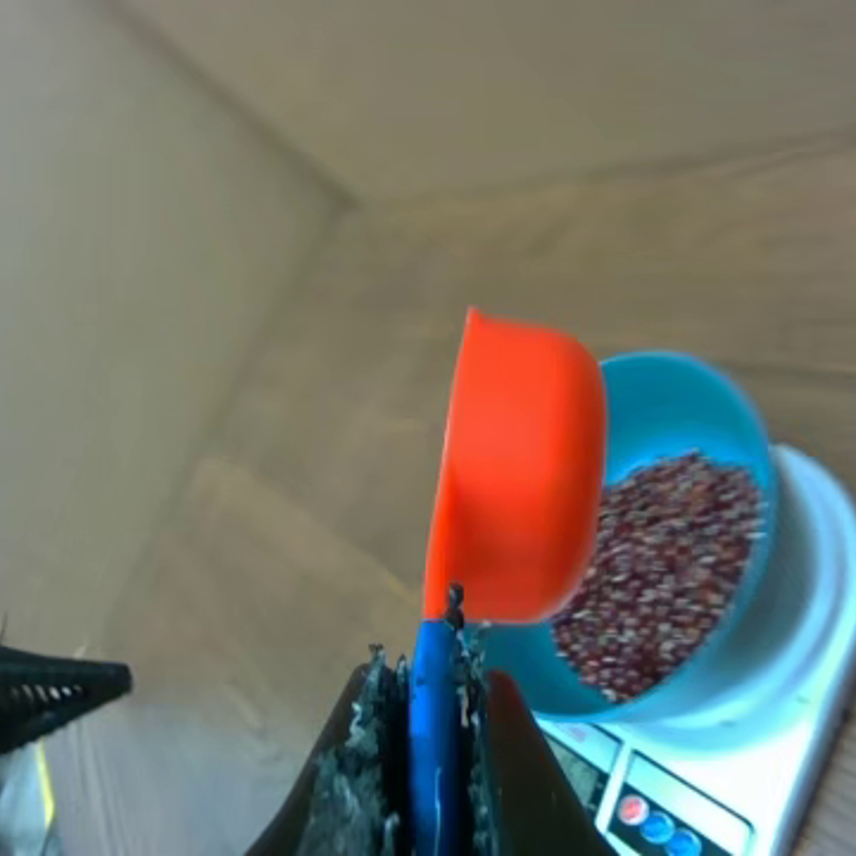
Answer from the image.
1. How far does the camera sit from the orange scoop near (524,448) in cm? Round it.
14cm
2. How far does the camera sit from the bowl near (678,407) in cm? Round it.
37cm
3. How far does the camera sit from the scale near (693,783) in cm? Round it.
33cm
